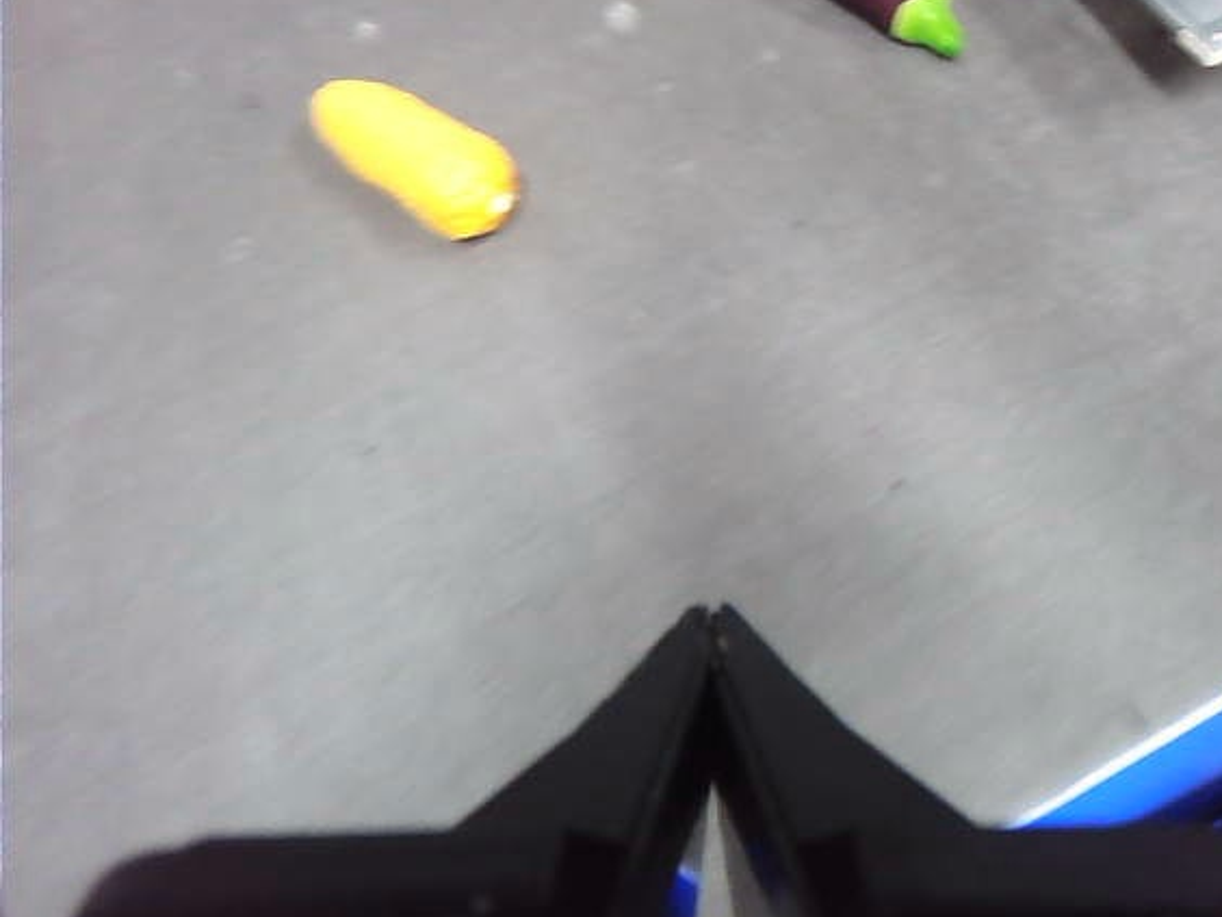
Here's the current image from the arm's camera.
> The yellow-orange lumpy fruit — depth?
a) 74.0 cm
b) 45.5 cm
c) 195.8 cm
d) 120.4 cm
b
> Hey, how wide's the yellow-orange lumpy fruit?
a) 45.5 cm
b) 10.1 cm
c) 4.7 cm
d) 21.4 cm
c
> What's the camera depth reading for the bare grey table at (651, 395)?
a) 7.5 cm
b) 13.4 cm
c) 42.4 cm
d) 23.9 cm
c
